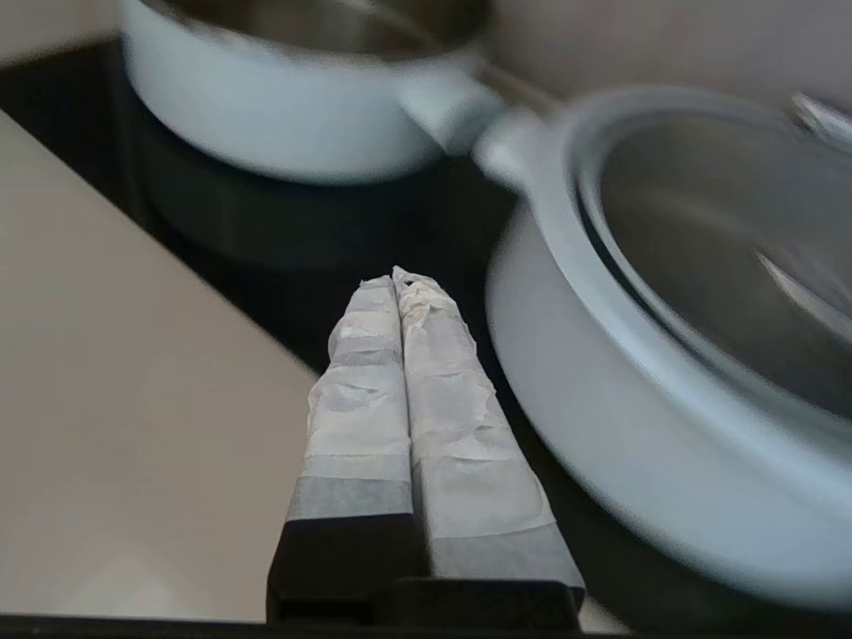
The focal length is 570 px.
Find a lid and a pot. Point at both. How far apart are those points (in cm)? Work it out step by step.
Lid: pixel (717, 193), depth ≈ 41.7 cm
Pot: pixel (319, 90), depth ≈ 39.8 cm
Gap across the image ≈ 30.1 cm
Depth gap = 41.7 - 39.8 = 1.9 cm
Distance = sqrt(gap across the image^2 + depth gap^2) = sqrt(30.1^2 + 1.9^2) = 30.2 cm
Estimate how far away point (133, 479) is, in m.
0.31
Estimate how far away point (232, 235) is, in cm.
43.1
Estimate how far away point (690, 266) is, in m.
0.43
